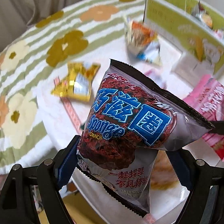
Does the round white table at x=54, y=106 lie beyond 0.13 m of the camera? Yes.
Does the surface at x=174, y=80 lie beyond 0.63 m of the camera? No.
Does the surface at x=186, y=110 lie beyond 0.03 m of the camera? Yes.
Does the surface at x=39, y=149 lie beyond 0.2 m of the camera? Yes.
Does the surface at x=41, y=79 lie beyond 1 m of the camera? No.
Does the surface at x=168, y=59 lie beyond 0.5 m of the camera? No.
